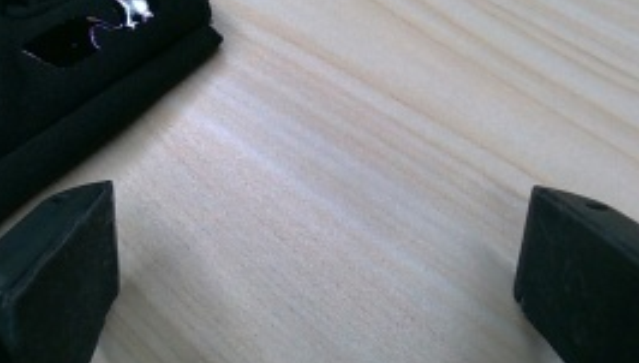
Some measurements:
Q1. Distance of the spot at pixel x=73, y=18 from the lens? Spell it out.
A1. four inches

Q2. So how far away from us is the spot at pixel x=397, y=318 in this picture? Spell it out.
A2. four inches

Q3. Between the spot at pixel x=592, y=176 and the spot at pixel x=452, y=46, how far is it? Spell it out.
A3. two inches

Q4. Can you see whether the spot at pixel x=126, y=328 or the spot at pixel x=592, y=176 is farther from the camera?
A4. the spot at pixel x=592, y=176

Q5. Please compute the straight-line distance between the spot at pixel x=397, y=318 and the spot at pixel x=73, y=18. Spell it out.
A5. four inches

